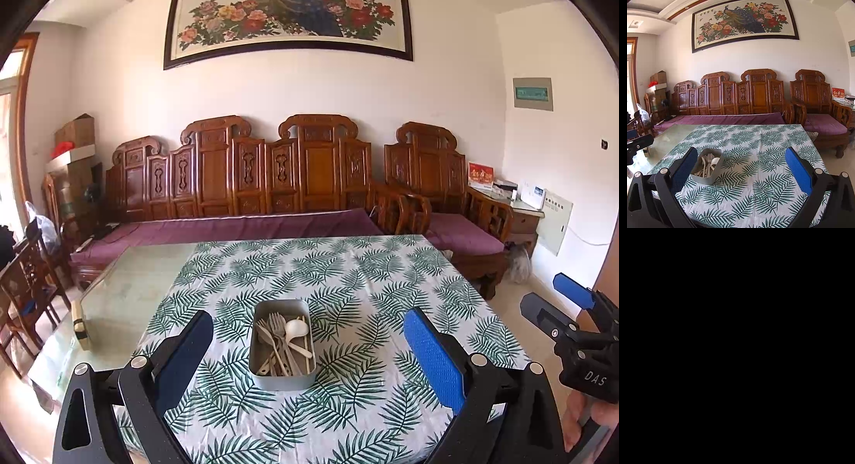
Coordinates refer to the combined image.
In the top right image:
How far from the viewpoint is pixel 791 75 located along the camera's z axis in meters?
1.406

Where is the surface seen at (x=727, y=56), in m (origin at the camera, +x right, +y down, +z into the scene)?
(-0.221, -0.924, 1.536)

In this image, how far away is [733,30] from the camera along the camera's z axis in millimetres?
1352

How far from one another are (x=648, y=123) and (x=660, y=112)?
0.331 meters

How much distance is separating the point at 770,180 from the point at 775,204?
125mm

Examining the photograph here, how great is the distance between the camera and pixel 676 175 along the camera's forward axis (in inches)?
2.64

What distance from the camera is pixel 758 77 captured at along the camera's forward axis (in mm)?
1491

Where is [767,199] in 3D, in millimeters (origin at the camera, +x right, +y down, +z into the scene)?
(98, 313, 297)

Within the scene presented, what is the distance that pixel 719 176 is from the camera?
0.430 metres

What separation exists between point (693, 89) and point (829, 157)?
2.222 m

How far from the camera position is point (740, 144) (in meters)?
0.677

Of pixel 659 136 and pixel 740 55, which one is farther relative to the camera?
pixel 740 55

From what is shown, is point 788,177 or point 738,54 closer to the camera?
point 788,177

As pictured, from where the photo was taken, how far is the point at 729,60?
1.549m

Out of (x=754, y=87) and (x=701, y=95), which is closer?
(x=754, y=87)

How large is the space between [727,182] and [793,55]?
67.15 inches

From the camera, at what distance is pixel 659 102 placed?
169.5 centimetres

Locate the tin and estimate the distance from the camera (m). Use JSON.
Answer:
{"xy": [707, 165], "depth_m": 0.483}
